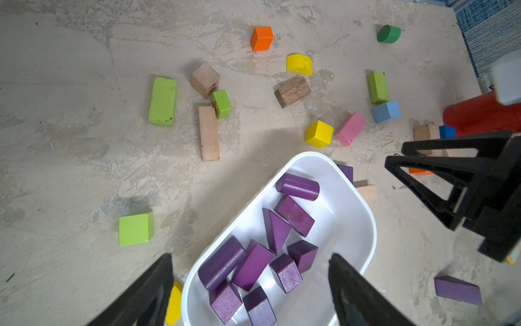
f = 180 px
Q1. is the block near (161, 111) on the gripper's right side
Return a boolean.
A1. False

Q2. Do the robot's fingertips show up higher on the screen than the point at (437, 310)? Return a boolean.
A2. True

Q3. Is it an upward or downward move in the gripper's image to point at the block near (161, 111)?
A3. up

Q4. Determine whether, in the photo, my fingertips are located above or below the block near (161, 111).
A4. Below

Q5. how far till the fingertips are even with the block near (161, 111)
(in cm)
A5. 18.2

